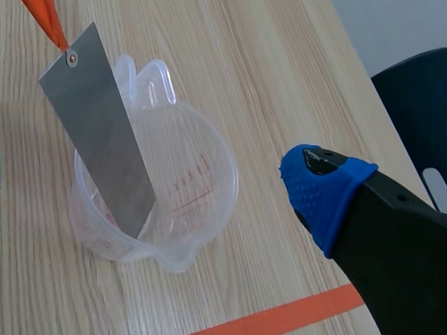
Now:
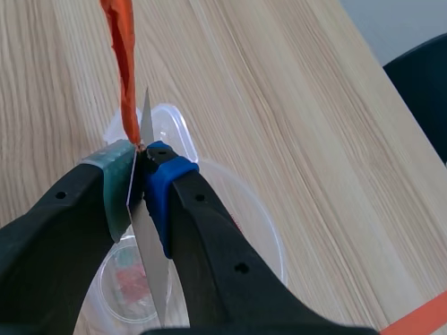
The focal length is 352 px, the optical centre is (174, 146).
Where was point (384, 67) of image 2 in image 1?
[373, 77]
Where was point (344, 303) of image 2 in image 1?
[300, 261]
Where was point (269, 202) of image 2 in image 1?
[244, 169]
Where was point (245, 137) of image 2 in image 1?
[230, 112]
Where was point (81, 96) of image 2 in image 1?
hidden
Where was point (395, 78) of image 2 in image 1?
[381, 87]
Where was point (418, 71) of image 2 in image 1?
[403, 82]
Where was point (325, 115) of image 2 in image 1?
[306, 105]
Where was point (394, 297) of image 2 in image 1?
hidden
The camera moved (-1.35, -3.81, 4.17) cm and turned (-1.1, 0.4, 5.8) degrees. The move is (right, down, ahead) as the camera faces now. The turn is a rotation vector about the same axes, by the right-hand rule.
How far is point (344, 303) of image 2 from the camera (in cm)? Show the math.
Same point in image 1: (300, 261)
Lens distortion: small
With the camera's turn undone = (300, 261) rotated by (1.1, -0.4, -5.8) degrees = (307, 240)
Shift in y = 240 − 303 = -63 px
Pixels from centre = 240 − 146 = 94 px
Depth = (focal length × move down − pixels from centre × move ahead) / shift = (352 × (-3.81) − 94 × 4.17) / (-63) = (-1341.12 − 391.98) / (-63) = -1733.1 / (-63) = 27.5 cm
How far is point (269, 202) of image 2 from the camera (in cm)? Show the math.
Same point in image 1: (244, 169)
Lens distortion: small
With the camera's turn undone = (244, 169) rotated by (1.1, -0.4, -5.8) degrees = (243, 155)
Shift in y = 155 − 202 = -47 px
Pixels from centre = 155 − 146 = 9 px
Depth = (focal length × move down − pixels from centre × move ahead) / shift = (352 × (-3.81) − 9 × 4.17) / (-47) = (-1341.12 − 37.53) / (-47) = -1378.65 / (-47) = 29.3 cm
